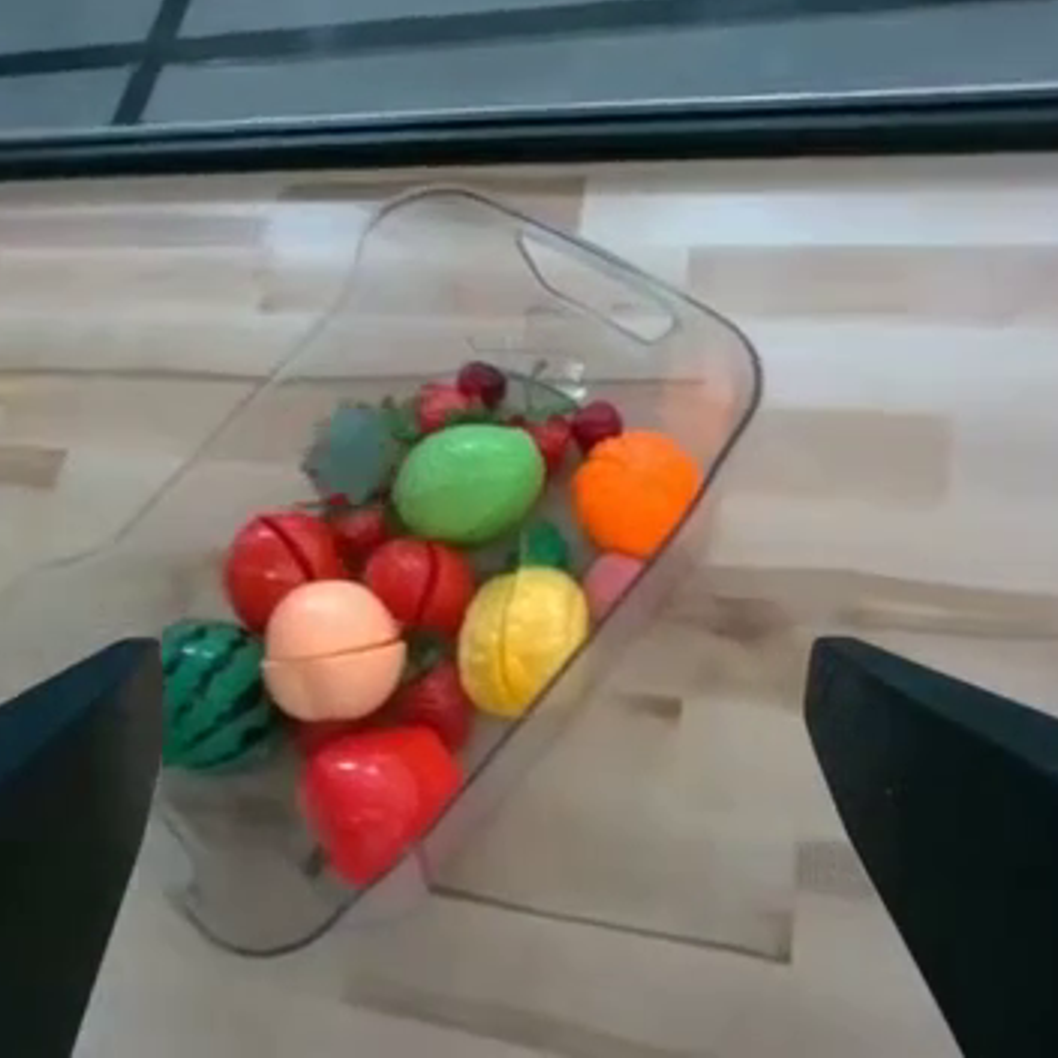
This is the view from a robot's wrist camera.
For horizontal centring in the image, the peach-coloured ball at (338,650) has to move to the right.
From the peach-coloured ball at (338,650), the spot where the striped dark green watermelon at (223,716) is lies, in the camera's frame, 4.5 centimeters left, 2.9 centimeters down and 2.5 centimeters forward.
